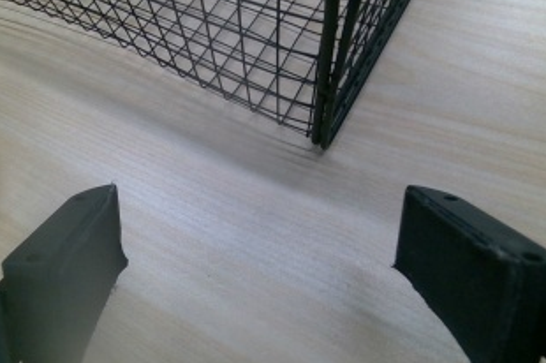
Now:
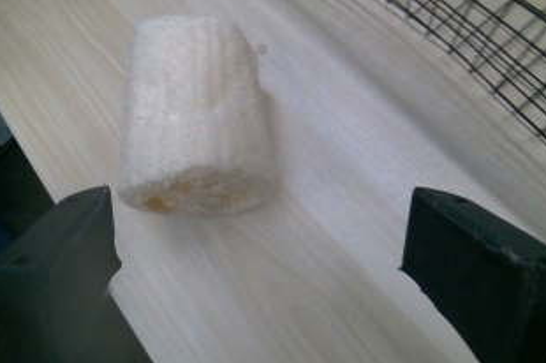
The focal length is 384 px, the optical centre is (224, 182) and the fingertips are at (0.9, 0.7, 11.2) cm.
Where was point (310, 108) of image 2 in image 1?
[10, 124]
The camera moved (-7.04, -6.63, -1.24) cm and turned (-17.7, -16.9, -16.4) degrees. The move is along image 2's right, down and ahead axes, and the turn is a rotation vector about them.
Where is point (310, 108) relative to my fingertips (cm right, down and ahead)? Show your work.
Match in image 1: (10, 124)
Lens distortion: small
With the camera's turn undone = (10, 124) rotated by (17.7, 16.9, 16.4) degrees = (166, -38)
Shift in y = -38 - 108 = -146 px
Pixels from centre = -38 - 182 = -220 px
Depth = (focal length · move down - pixels from centre · move ahead) / shift = (384 · (-6.63) - (-220) · (-1.24)) / (-146) = (-2545.92 - 272.8) / (-146) = -2818.72 / (-146) = 19.3 cm
Right of the camera = (x - centre x) · depth / focal length = (310 - 224) · 19.3 / 384 = 4.3 cm
Down from the camera = (y - centre y) · depth / focal length = (108 - 182) · 19.3 / 384 = -3.7 cm
From the fingertips = (right, down, depth) - fingertips = (4.3, -3.7, 19.3) - (0.9, 0.7, 11.2) = (3.4, -4.4, 8.1) cm
If I closed now, would that point be between the fingertips? no
